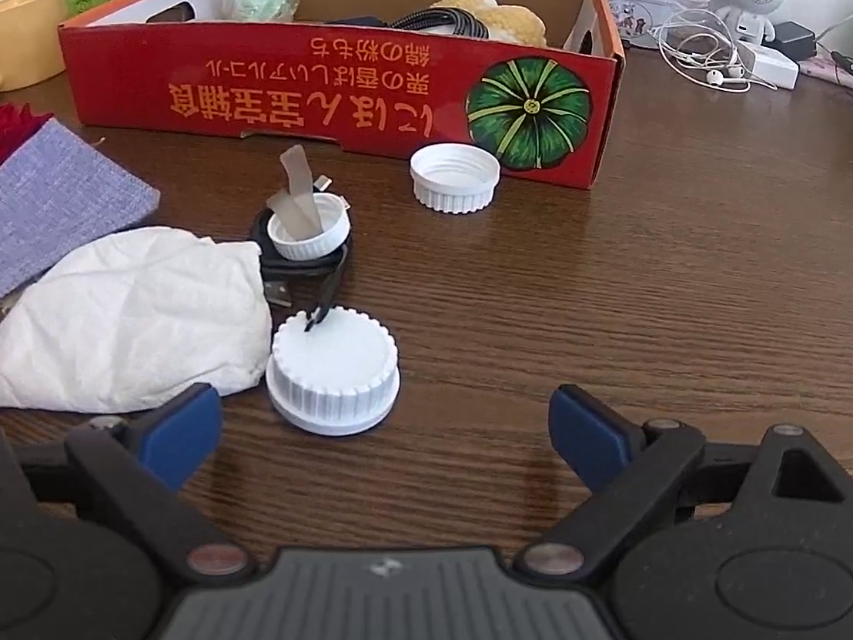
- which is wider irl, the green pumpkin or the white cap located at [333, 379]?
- the green pumpkin
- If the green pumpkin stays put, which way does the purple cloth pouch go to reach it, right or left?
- right
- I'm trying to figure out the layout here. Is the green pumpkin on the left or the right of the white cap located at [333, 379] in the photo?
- right
